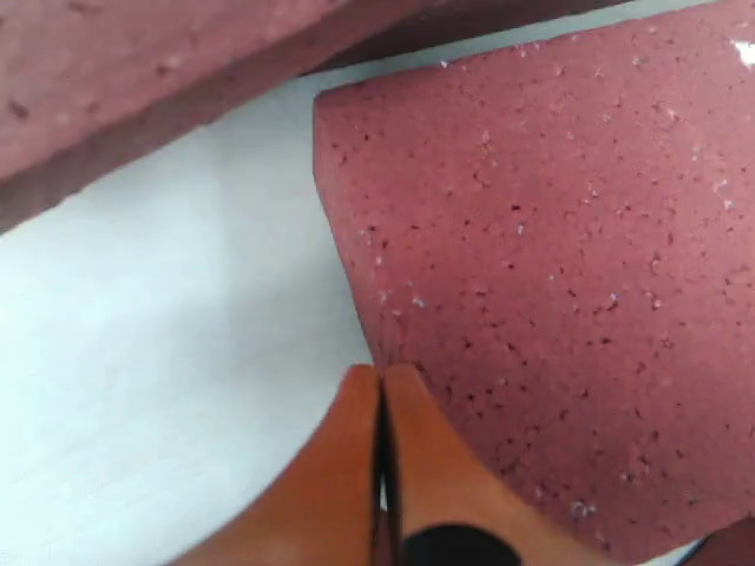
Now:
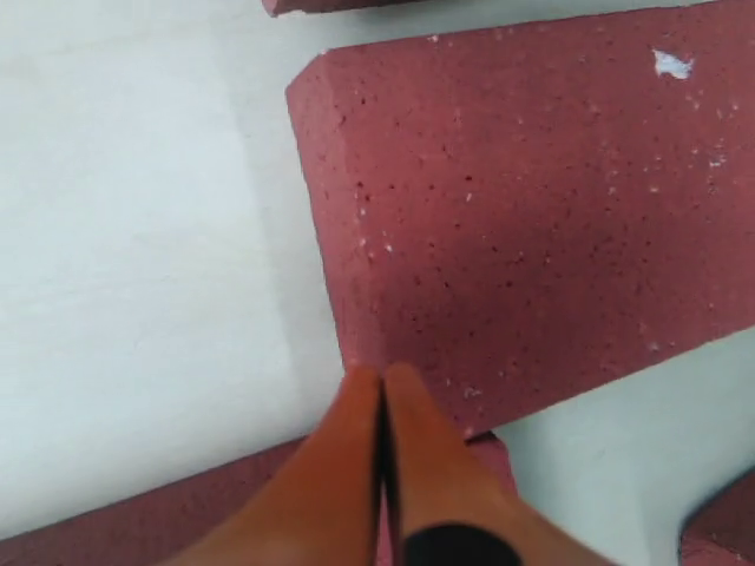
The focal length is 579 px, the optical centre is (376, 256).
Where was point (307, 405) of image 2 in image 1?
out of view
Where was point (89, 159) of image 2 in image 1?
out of view
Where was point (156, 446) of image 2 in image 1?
out of view
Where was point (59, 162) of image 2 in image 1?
out of view
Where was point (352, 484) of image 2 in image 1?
on the gripper
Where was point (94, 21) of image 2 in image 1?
out of view
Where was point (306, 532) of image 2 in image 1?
on the gripper
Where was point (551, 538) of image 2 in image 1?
on the gripper
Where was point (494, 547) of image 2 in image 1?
on the gripper
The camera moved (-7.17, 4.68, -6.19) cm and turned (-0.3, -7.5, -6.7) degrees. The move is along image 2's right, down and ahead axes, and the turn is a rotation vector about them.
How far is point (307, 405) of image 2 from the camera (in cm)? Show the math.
In image 1: out of view, so can't triangulate
Estimated depth ≈ 20.8 cm
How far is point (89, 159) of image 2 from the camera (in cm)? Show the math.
In image 1: out of view, so can't triangulate
Estimated depth ≈ 17.9 cm
